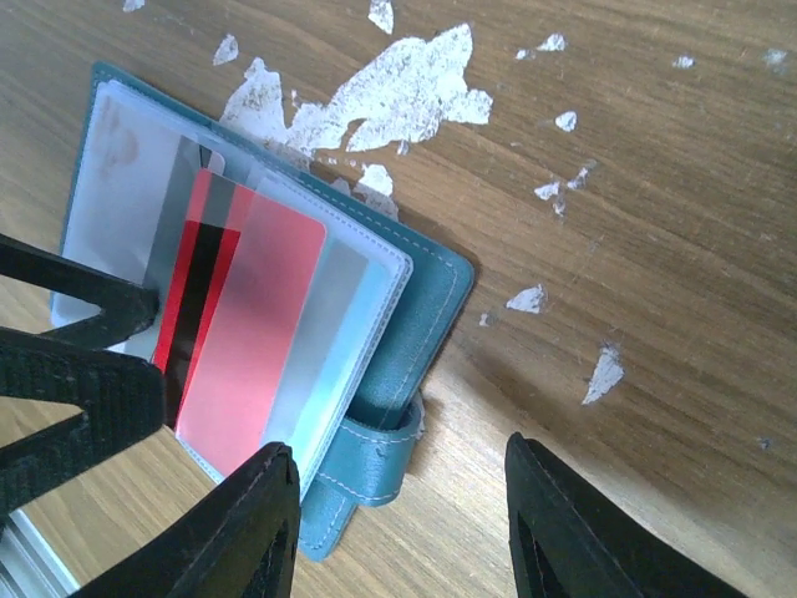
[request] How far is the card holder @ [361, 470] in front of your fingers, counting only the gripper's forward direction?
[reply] Still 0.022 meters.
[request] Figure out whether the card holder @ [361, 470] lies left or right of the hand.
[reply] Left, judging by the image.
